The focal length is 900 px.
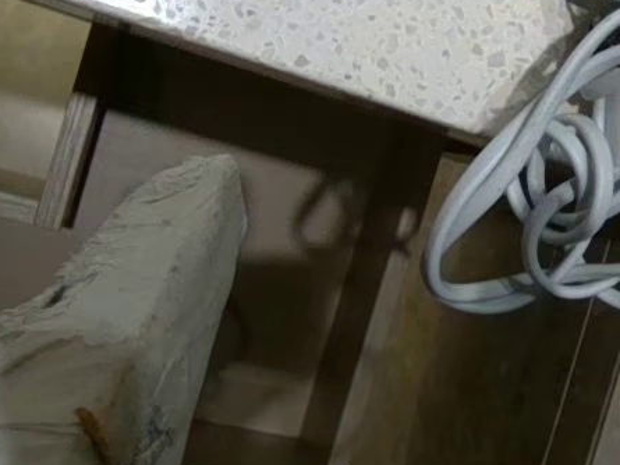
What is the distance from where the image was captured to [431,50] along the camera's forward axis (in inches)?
10.57

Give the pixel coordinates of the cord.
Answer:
(592, 196)

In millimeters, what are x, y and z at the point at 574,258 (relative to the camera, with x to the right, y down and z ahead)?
(81, 8, 266)

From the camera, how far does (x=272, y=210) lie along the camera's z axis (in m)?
0.828

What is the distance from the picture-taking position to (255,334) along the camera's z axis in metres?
0.837

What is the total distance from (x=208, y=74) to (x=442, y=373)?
347mm

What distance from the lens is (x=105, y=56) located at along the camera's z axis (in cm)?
68.5

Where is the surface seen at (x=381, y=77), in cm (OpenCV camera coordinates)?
(2.2, -4.6, 26.7)

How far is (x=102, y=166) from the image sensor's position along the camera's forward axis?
0.803 m

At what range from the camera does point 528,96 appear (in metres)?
0.276

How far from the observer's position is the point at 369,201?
0.828 metres

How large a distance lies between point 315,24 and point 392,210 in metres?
0.501

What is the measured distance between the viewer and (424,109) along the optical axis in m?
0.270
